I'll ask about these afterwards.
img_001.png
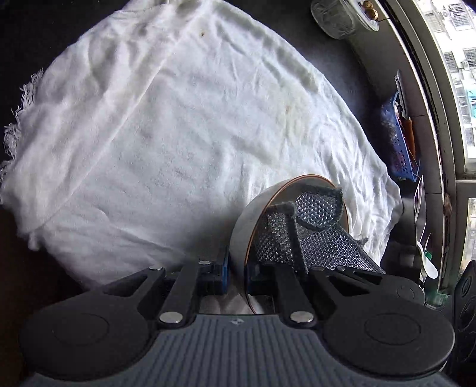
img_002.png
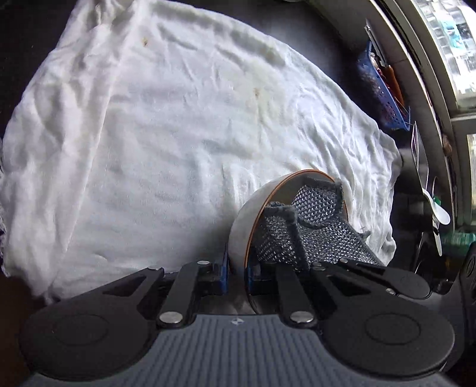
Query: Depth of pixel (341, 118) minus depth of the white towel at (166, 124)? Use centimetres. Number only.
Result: 10.9
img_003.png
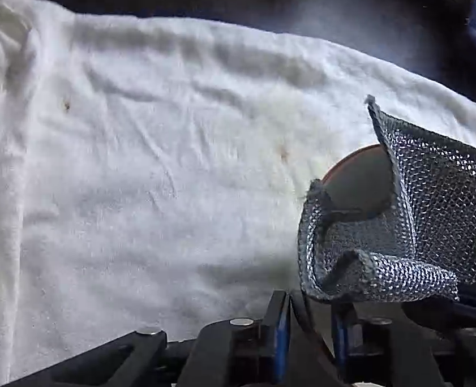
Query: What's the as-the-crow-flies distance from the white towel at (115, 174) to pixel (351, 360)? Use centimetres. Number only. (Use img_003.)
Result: 14.2
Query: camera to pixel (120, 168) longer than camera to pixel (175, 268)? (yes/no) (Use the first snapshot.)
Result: No
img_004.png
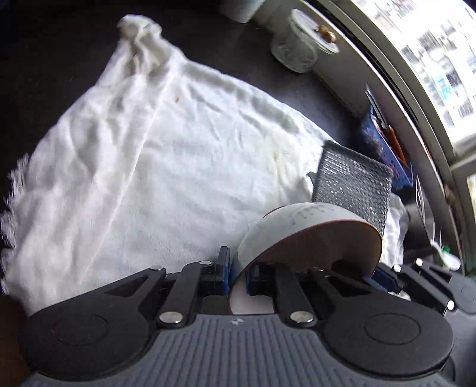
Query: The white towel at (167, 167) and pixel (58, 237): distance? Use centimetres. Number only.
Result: 10.0
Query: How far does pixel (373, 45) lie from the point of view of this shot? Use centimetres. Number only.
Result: 30.6
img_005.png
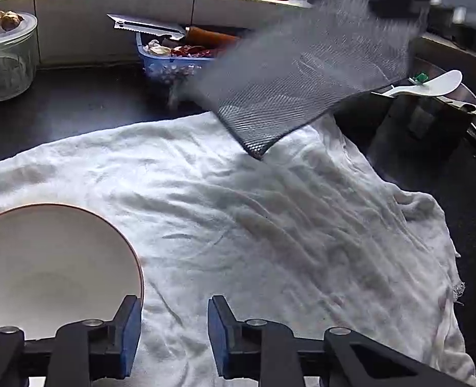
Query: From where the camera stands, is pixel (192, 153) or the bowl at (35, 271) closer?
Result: bowl at (35, 271)
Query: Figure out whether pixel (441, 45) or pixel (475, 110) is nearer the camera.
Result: pixel (475, 110)
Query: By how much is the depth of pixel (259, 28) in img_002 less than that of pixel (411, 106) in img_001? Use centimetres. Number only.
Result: 9.9
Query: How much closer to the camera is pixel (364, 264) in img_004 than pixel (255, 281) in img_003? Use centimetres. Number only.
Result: 5.7
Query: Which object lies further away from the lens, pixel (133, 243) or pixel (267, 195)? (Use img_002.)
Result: pixel (133, 243)
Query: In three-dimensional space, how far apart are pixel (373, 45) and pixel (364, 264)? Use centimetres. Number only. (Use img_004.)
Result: 43.7
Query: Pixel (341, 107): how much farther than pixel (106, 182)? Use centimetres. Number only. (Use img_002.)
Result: 13.1
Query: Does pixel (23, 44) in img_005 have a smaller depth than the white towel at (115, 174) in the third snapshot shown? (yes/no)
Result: No
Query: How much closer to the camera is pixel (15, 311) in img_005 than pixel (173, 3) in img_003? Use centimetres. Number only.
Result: 7.2
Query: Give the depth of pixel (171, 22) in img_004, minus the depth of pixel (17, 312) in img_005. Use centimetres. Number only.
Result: 5.3
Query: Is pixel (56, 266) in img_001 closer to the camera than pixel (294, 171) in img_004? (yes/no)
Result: Yes
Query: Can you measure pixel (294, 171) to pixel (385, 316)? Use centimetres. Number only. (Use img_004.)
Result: 20.1
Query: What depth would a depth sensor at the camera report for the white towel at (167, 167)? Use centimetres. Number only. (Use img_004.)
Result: 17.0
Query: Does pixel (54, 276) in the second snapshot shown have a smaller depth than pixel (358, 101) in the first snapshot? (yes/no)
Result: Yes
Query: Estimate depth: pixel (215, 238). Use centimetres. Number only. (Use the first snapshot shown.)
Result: 18.0
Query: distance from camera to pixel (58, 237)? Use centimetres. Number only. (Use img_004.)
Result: 11.1
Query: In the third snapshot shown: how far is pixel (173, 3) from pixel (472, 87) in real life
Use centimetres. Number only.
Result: 24.4
